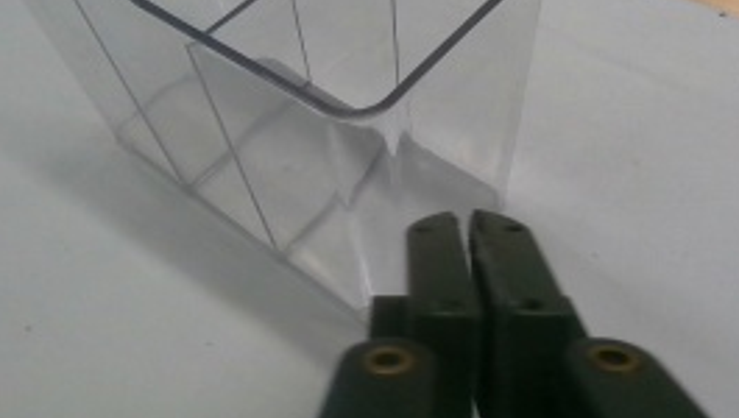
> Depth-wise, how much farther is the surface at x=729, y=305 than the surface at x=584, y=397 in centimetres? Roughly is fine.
10 centimetres
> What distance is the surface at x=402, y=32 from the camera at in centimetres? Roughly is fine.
24 centimetres
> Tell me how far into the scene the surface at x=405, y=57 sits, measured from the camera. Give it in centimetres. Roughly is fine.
23 centimetres
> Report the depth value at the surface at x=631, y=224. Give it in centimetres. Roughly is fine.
18 centimetres
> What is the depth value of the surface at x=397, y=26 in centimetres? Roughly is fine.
24 centimetres
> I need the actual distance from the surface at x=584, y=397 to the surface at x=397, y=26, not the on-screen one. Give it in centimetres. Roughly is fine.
20 centimetres
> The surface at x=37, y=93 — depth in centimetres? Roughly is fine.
23 centimetres
